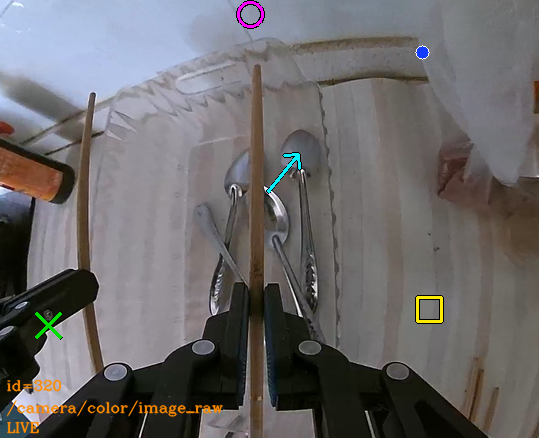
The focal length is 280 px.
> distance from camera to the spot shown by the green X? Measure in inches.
It's about 3.7 inches away.
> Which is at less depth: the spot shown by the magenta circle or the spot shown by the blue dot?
I'd say the spot shown by the blue dot.
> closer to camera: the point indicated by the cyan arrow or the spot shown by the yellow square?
Should be the spot shown by the yellow square.
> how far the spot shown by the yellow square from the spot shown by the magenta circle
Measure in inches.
They're about 10.6 inches apart.
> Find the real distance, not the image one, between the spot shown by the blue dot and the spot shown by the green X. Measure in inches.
I'd say 10.8 inches.
